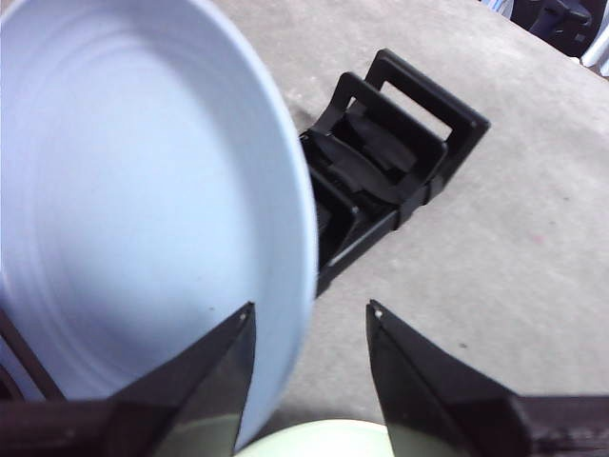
Prompt: whats the distance gripper tips -> the blue plate @ column 142, row 190
[cm] Digits only.
Response: 10.6

Prompt: How much more must the gripper move forward for its fingers to be level with the rack @ column 399, row 152, in cm? Digits only.
Response: 25.3

Prompt: I'm trying to aim at the rack @ column 399, row 152 — tell me the sideways and up/down shift. [cm] Digits only. Count right and down as positive.
Response: (7.5, -0.4)

